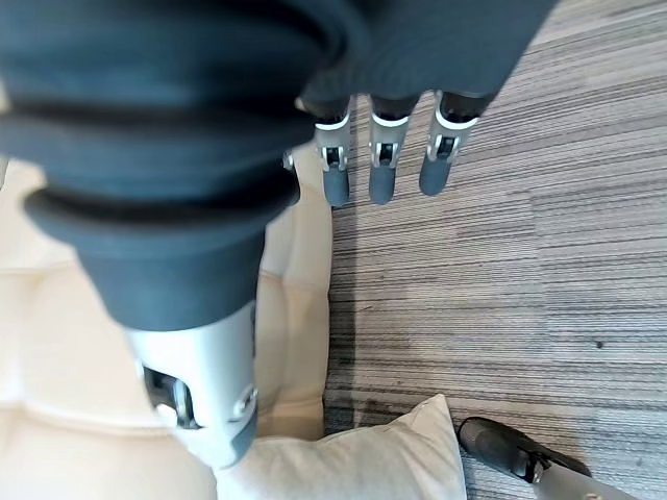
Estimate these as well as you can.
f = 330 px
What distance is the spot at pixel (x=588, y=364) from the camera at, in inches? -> 20.0in
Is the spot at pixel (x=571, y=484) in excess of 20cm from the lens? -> yep
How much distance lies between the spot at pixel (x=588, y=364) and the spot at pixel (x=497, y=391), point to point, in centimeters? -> 13.8cm
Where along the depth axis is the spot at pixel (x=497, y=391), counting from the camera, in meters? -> 0.552m
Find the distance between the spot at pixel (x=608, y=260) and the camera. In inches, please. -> 20.6in
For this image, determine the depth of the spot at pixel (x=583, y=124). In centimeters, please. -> 57.9cm
